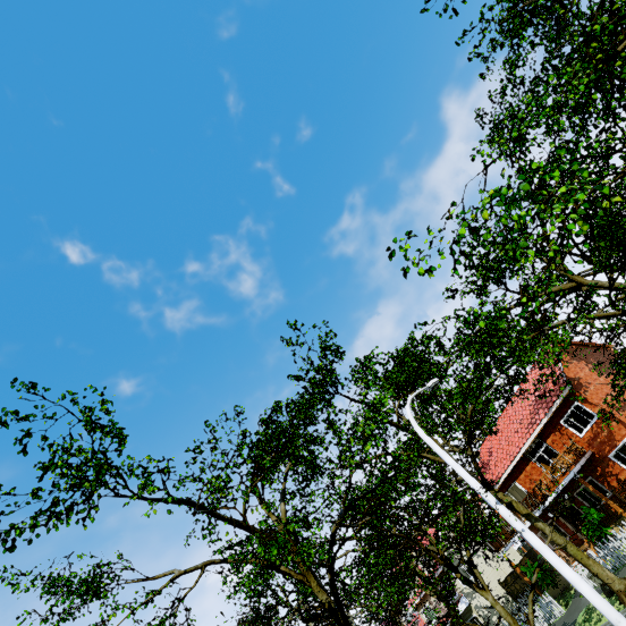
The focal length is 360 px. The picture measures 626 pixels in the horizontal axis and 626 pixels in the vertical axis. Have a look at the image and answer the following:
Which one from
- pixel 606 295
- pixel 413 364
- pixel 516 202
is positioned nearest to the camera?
pixel 516 202

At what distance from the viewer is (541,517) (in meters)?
26.1

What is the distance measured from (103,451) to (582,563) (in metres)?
20.0

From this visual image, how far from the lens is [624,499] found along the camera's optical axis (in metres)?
20.0

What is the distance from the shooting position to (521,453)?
25.8 metres

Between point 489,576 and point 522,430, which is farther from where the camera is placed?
point 489,576

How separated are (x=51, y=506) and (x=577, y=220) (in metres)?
12.6

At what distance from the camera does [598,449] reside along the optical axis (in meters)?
22.3

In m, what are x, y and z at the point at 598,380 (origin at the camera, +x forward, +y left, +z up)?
(24.35, -19.79, -4.66)

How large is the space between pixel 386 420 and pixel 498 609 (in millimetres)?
5262

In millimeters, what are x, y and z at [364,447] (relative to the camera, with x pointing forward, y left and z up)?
(9498, -1396, -3516)

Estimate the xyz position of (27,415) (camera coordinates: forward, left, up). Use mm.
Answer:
(9089, 6853, -2480)

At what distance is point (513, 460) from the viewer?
26.4m

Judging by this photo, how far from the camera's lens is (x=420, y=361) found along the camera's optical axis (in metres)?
20.6

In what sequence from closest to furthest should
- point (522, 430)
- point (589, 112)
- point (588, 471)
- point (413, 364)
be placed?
point (589, 112)
point (413, 364)
point (588, 471)
point (522, 430)

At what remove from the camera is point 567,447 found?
74.6 feet

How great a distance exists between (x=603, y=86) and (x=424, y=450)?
64.2ft

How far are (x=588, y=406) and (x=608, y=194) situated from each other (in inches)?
931

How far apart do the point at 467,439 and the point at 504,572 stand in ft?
81.3

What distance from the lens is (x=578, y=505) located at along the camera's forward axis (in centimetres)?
2382

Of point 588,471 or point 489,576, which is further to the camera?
point 489,576

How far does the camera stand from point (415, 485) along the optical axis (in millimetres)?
12671
